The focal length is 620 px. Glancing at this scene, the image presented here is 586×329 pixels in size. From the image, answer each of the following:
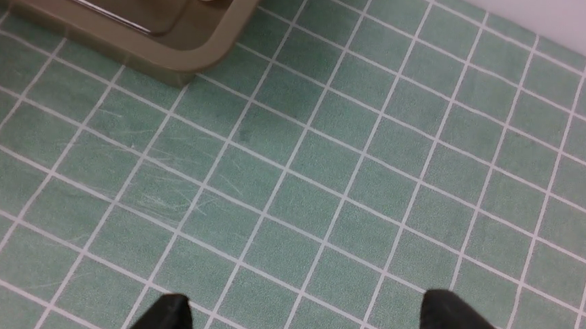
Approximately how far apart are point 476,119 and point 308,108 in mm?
136

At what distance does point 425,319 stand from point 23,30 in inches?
17.06

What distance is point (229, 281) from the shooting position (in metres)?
0.41

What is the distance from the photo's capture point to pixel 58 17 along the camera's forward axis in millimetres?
366

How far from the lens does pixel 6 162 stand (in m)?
0.42

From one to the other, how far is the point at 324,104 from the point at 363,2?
0.10 metres

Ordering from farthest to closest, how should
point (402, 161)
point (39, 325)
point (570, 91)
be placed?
point (570, 91) > point (402, 161) > point (39, 325)

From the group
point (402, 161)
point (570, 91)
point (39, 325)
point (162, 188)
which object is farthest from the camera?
point (570, 91)

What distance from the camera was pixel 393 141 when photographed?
47.6 cm

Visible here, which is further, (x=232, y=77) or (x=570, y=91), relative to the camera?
(x=570, y=91)

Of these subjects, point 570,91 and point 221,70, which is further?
point 570,91

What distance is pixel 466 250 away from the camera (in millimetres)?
452

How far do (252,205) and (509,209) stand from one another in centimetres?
19.6

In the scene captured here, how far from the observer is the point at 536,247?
0.46 m

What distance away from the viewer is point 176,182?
43.5 centimetres

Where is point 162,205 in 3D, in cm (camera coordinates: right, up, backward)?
(-9.0, -2.9, -42.7)

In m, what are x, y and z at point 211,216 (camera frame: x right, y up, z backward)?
(-0.057, -0.037, -0.430)

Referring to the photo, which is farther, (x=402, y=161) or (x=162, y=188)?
(x=402, y=161)

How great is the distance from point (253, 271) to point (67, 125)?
167mm

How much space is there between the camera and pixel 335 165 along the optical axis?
46.0 cm

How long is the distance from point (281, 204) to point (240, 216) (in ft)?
0.10

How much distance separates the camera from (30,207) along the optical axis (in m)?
0.41

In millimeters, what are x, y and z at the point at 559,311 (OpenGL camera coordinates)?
(192, -106, -446)
